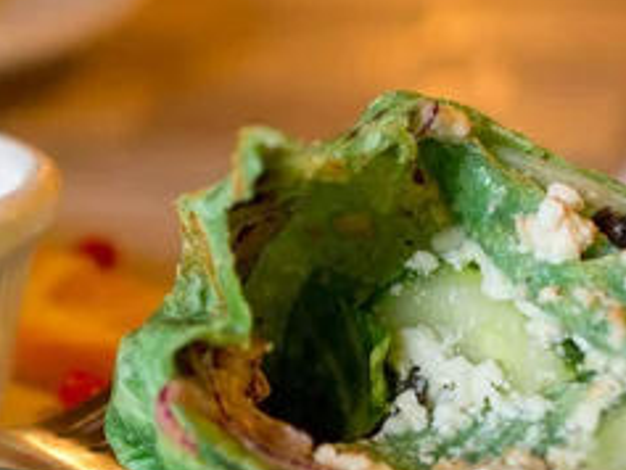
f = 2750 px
Please report the distance between the lens and the cucumber slice seen at column 474, row 326. In centimeters, please. Roughly is fine.
37
